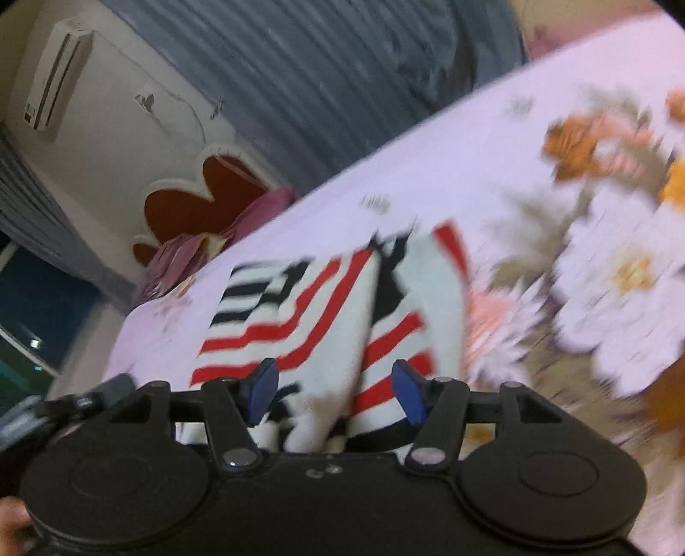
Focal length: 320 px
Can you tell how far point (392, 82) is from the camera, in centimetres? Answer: Approx. 115.4 cm.
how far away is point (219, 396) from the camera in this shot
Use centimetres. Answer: Approx. 8.3 cm.
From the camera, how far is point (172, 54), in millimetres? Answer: Approx. 1076 mm.
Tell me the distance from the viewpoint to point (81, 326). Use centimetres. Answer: Approx. 178.1 cm.
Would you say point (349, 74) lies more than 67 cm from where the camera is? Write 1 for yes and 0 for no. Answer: 1
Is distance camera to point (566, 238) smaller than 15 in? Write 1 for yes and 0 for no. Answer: 1
